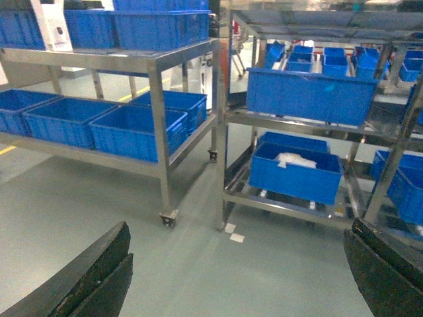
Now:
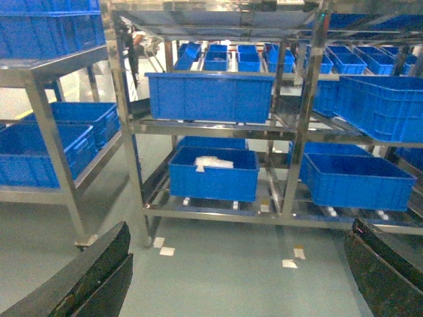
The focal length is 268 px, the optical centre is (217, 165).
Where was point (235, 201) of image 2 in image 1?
[312, 201]
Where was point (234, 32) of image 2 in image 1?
[337, 33]
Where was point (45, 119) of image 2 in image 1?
[158, 102]
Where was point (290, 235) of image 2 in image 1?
hidden
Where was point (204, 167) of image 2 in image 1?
[286, 163]
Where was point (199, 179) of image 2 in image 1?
[280, 174]
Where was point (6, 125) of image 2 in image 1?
[118, 106]
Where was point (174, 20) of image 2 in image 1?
[281, 19]
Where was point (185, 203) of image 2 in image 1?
[262, 195]
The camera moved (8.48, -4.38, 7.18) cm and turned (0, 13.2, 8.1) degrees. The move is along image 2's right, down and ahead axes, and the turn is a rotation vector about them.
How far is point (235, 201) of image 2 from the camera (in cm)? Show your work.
Match in image 1: (312, 201)
Lens distortion: small
Corrected for the turn = (312, 201) rotated by (0, -13.2, -8.1) degrees = (251, 190)
Parallax in x = 251 - 235 = 16 px
Pixels from centre = 251 - 217 = 34 px
Depth = (focal length * move right - pixels from centre * move ahead) / parallax = (268 * 8.48 - 34 * 7.18) / 16 = (2272.64 - 244.12) / 16 = 2028.52 / 16 = 126.8 cm
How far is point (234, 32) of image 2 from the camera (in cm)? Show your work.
Match in image 1: (337, 33)
Lens distortion: small
Corrected for the turn = (337, 33) rotated by (0, -13.2, -8.1) degrees = (251, 31)
Parallax in x = 251 - 234 = 17 px
Pixels from centre = 251 - 217 = 34 px
Depth = (focal length * move right - pixels from centre * move ahead) / parallax = (268 * 8.48 - 34 * 7.18) / 17 = (2272.64 - 244.12) / 17 = 2028.52 / 17 = 119.3 cm
